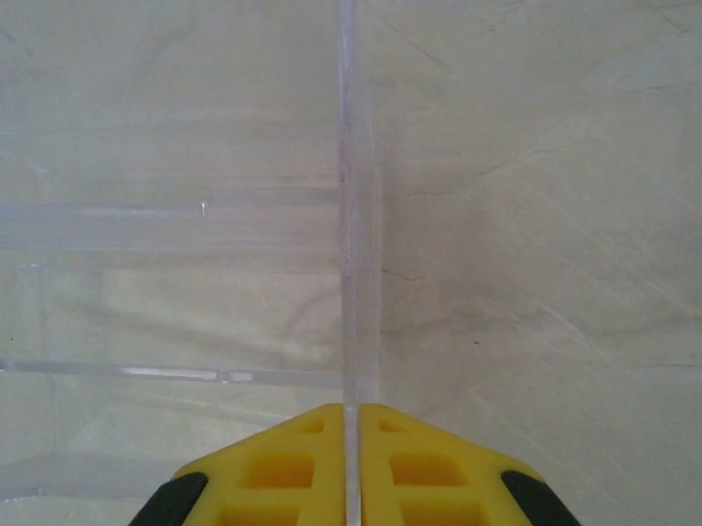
How far off is the spot at (x=479, y=45) from whoever took this picture, in inches? A rough figure will do. Just the number.
Answer: 5
Give the depth of the spot at (x=475, y=121) relative to the camera. Answer in inches. A rough figure will do. Just the number.
Answer: 5
How far away does the spot at (x=606, y=48) sit from the point where this was shot, in inches? A rough figure will do. Just the number.
Answer: 4
If I'm looking through this camera, how far away is the spot at (x=476, y=181), in inches? A rough figure will do. Just the number.
Answer: 5
Can you tell how far the spot at (x=108, y=79) is from the camera, in inches? A rough figure will do. Just the number.
Answer: 5
depth from camera for the spot at (x=425, y=272)
Answer in inches. A rough figure will do. Just the number.
Answer: 5
Please report the distance between the lens and the spot at (x=337, y=361). Answer in inches. A rough figure will do. Just the number.
Answer: 5
